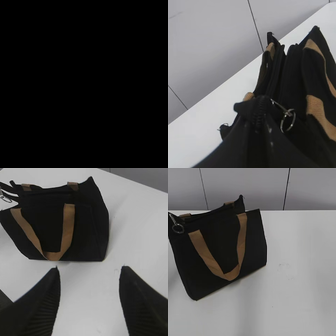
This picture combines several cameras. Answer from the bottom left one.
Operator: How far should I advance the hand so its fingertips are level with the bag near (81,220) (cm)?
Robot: approximately 28.9 cm
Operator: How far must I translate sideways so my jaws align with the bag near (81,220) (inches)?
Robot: 0.6 in to the left
